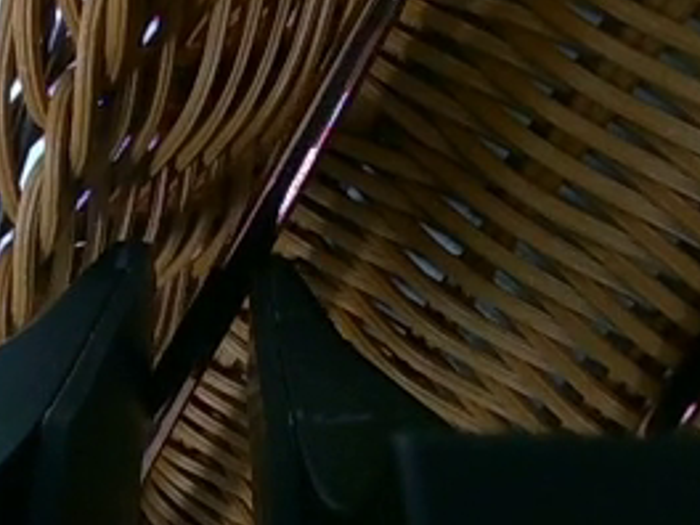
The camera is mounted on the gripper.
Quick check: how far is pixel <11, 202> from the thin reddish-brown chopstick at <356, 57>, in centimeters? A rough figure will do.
Approximately 5 centimetres.
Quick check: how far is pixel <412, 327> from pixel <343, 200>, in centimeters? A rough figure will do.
Approximately 2 centimetres.
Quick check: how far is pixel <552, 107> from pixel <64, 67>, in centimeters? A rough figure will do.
Approximately 7 centimetres.
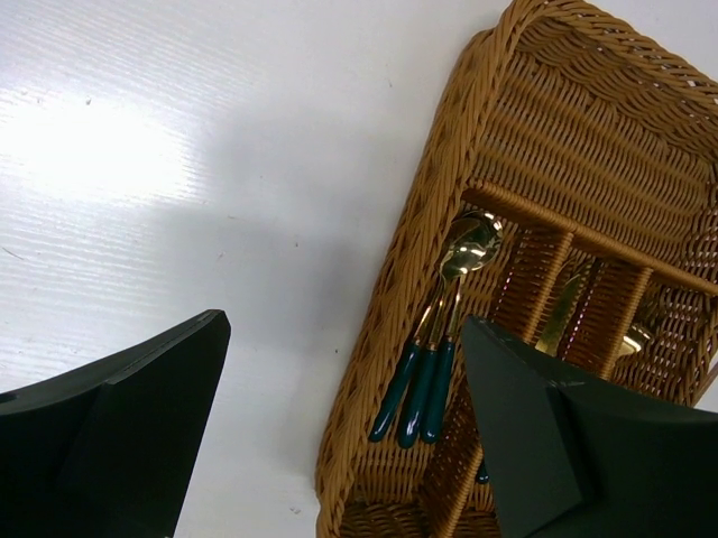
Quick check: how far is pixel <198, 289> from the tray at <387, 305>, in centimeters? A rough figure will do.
Approximately 13 centimetres.
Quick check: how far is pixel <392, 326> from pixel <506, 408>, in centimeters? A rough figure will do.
Approximately 17 centimetres.
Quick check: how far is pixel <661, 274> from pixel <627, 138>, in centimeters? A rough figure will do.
Approximately 11 centimetres.
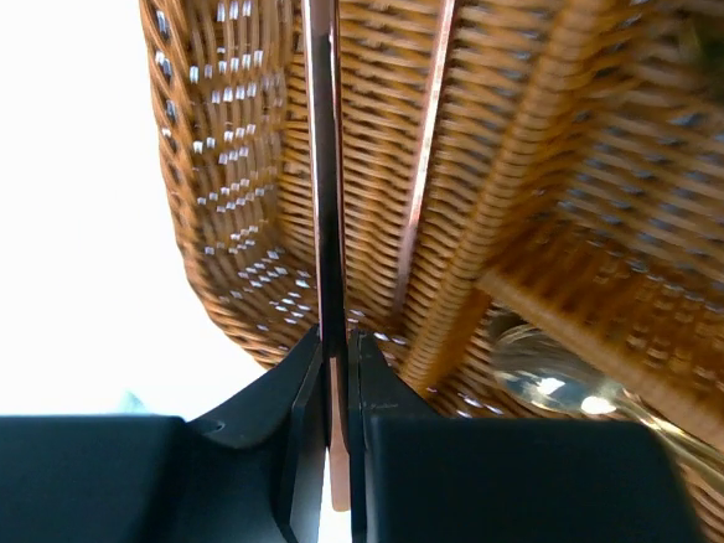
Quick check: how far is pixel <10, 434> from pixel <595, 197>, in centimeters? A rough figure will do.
Approximately 15 centimetres.
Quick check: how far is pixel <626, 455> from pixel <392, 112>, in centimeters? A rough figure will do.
Approximately 16 centimetres.
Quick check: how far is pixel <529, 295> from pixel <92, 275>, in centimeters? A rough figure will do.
Approximately 48 centimetres.
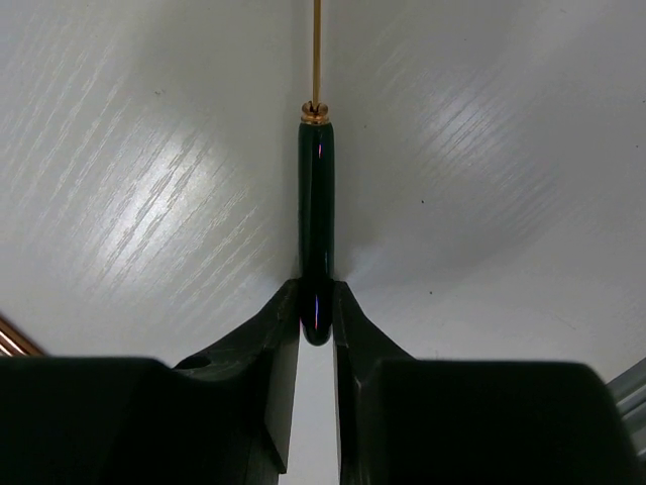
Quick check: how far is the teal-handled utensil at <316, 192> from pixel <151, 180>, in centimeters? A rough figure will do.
Approximately 5 centimetres.
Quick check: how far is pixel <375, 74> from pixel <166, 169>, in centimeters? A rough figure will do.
Approximately 7 centimetres.
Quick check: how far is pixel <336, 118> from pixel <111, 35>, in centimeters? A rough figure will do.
Approximately 7 centimetres.
